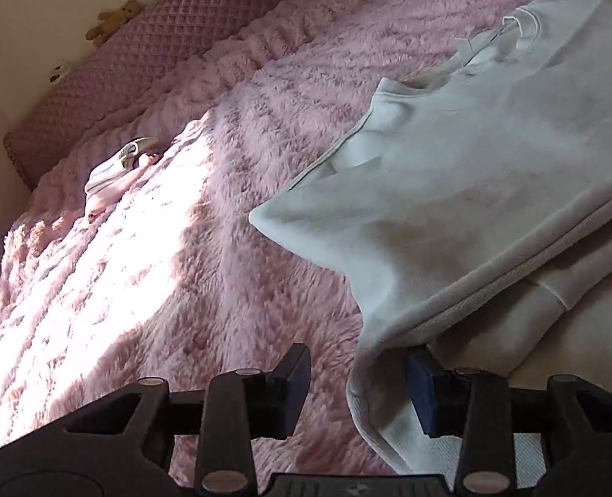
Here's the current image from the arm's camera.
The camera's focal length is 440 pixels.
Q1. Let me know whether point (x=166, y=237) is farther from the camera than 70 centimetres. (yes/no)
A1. no

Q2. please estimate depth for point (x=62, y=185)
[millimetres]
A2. 1450 millimetres

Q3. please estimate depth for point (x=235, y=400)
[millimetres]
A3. 91 millimetres

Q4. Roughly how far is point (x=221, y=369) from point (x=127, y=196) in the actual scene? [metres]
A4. 0.833 metres

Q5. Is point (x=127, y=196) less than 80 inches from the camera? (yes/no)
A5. yes

